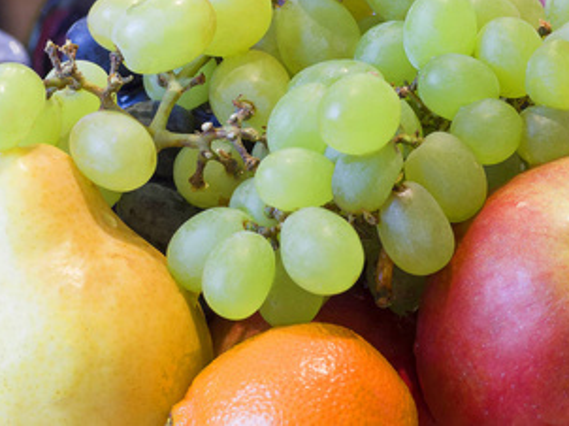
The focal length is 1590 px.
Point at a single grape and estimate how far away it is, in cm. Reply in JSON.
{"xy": [164, 31], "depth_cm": 37.8}
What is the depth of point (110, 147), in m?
0.376
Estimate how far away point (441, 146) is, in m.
0.380
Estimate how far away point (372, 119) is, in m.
0.365
